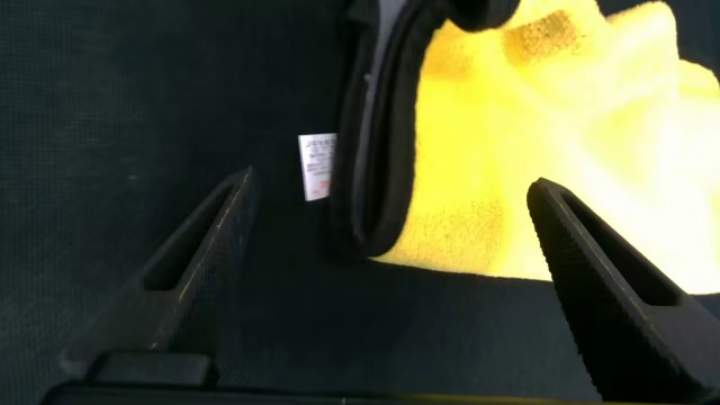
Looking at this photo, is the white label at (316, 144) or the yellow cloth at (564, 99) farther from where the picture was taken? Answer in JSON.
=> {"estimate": "yellow cloth"}
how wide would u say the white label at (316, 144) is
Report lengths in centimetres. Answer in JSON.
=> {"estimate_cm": 1.1}
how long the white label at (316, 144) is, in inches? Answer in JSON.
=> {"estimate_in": 1.0}
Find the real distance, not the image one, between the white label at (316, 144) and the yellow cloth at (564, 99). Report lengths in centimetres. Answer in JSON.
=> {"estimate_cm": 13.2}
